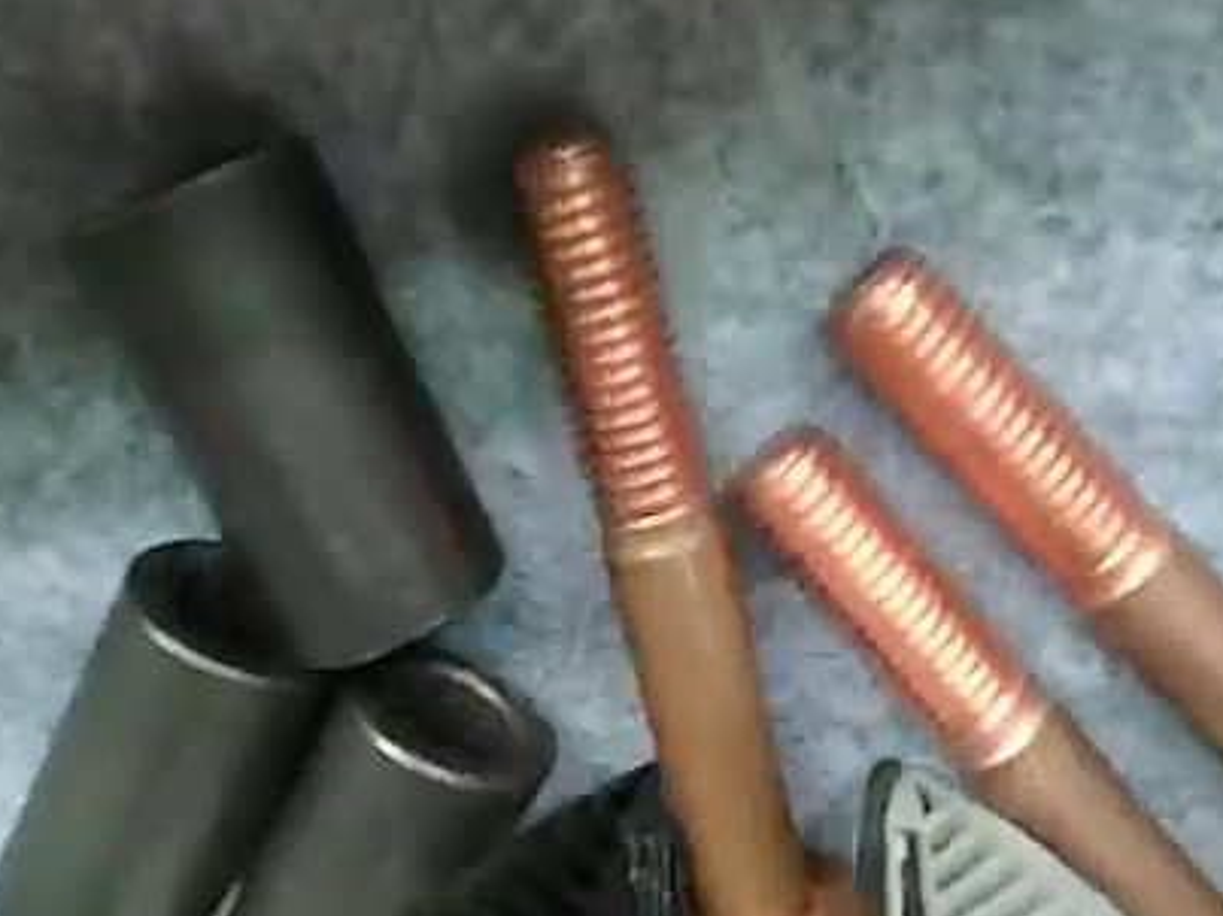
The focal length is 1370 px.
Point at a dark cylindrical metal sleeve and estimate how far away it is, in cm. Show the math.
Pixel: (232, 280)
Edge pixels: (180, 185), (408, 641)
Span in the image = √((408 - 180)² + (641 - 185)²) = 510 px
Actual span ≈ 3.1 cm
Distance = focal length · actual span / span in the image = 1370 · 3.1 / 510 = 8.3 cm
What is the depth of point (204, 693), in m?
0.092
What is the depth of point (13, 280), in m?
0.090
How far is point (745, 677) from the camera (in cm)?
10.1
